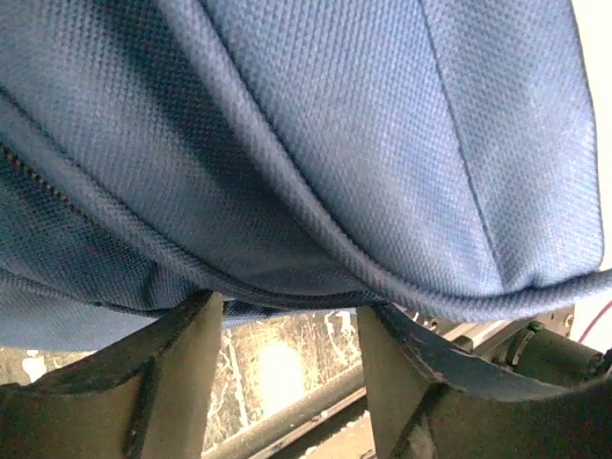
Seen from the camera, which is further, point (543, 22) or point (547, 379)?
point (547, 379)

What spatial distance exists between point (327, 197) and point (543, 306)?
5.6 cm

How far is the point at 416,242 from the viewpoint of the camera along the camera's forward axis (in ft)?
0.281

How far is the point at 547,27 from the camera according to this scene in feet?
0.225

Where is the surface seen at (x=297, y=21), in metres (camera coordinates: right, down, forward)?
(-0.001, -0.029, 0.063)

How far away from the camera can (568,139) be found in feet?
0.256

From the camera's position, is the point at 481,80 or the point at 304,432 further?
the point at 304,432

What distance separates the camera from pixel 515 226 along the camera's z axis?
0.087m

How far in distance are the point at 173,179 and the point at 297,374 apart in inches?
8.32

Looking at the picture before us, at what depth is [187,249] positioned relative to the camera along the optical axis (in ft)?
0.317

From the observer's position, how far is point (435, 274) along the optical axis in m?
0.091

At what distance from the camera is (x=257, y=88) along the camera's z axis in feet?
0.222

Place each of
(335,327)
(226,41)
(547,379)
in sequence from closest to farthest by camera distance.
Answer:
(226,41), (335,327), (547,379)

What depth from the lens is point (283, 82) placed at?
67 mm

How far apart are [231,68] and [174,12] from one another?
0.034 ft

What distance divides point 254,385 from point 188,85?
0.212 m

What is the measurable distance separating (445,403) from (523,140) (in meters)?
0.046

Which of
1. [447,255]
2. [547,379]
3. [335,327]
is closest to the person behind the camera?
[447,255]

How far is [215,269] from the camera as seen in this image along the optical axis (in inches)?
4.08

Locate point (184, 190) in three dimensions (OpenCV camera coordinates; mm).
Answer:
(-23, -7, 86)

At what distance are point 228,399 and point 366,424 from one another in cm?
12.8

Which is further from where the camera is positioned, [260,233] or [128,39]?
[260,233]

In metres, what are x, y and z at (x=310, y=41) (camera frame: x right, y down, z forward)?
(0.001, -0.027, 0.064)
